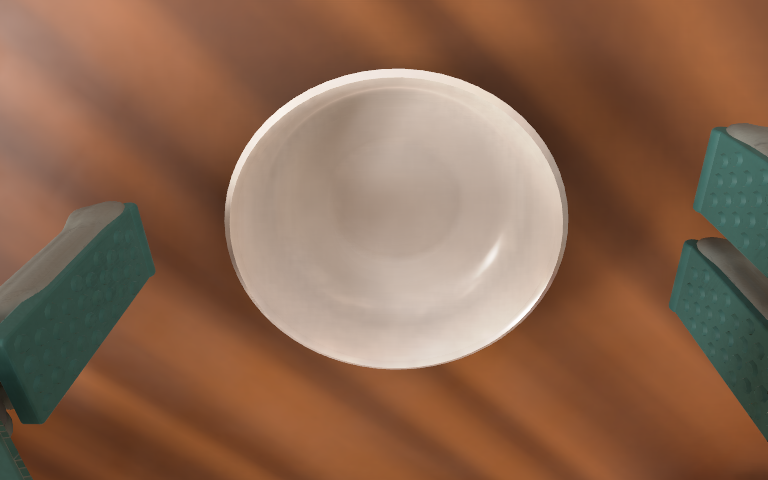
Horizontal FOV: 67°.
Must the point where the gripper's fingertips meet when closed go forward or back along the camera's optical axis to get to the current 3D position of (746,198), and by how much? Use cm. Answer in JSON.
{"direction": "back", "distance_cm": 2.5}

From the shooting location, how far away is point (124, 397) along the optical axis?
0.660 feet

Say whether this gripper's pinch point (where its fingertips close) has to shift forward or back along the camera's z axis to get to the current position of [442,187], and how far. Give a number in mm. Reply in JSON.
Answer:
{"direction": "forward", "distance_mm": 21}

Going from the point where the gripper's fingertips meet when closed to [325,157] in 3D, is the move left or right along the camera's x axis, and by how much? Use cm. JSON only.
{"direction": "left", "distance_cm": 2.1}

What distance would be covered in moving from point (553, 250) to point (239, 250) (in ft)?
0.244

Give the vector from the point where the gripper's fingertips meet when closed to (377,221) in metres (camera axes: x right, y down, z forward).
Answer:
(-0.008, -0.003, 0.026)

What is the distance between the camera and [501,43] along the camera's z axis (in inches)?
5.51

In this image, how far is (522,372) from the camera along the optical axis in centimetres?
19.2

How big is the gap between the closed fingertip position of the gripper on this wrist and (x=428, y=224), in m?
0.027

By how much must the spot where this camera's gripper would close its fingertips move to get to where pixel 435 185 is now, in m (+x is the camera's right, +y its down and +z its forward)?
(0.007, -0.012, 0.021)

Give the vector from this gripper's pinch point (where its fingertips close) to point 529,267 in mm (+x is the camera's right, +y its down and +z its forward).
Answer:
(30, 9, 15)

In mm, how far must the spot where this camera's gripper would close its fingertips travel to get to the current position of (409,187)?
24

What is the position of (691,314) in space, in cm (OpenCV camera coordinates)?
(6.7, 1.6, 12.7)

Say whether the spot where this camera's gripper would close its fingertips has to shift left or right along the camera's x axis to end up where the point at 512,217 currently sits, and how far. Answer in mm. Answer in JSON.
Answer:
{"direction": "right", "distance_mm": 27}

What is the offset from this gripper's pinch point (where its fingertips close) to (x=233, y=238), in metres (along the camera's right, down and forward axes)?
(-0.042, 0.002, 0.006)

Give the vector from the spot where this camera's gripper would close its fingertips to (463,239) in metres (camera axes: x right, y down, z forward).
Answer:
(0.015, 0.002, 0.028)

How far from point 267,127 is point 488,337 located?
0.076 m

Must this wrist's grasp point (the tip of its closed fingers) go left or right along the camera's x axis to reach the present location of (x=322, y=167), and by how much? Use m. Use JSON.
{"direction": "left", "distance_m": 0.022}

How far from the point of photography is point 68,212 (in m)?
0.165

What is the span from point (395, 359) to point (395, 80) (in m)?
0.075
